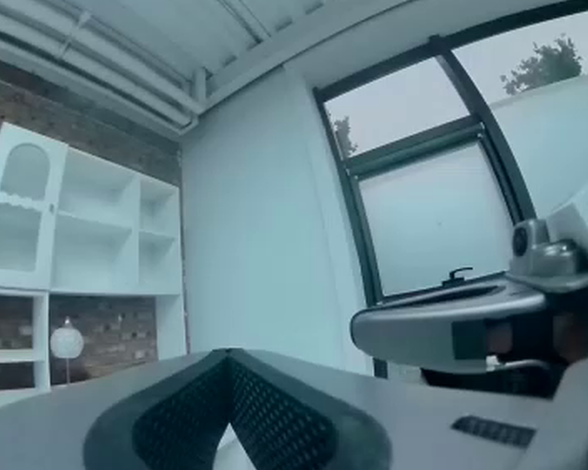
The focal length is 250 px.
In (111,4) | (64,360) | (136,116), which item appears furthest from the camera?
(136,116)

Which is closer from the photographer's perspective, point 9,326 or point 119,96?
point 9,326

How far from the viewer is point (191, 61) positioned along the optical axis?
155.8 centimetres

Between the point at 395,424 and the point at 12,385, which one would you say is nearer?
the point at 395,424

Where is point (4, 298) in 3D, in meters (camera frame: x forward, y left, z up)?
(0.619, 1.213, -0.307)

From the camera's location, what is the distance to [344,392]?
76 mm

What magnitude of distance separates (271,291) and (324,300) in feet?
0.979

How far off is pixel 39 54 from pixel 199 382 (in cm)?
182.6

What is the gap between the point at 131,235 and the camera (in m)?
1.067

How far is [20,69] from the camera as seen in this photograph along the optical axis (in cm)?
73.8

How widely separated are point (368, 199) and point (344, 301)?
66.1 centimetres

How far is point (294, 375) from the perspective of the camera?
88mm

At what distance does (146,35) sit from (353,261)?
6.381 ft

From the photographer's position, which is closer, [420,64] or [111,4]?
[111,4]

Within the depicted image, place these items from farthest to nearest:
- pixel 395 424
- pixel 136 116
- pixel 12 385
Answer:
pixel 136 116
pixel 12 385
pixel 395 424

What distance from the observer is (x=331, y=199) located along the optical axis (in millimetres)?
1333

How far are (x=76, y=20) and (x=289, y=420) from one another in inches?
75.74

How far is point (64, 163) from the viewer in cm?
75.8

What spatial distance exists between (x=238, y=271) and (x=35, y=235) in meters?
1.087

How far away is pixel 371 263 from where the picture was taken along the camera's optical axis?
4.839 ft

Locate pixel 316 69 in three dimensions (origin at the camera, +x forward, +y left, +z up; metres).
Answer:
(1.623, -0.210, 1.151)

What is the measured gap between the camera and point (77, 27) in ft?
2.385

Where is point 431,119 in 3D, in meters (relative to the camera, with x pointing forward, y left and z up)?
(1.456, -0.870, 0.679)
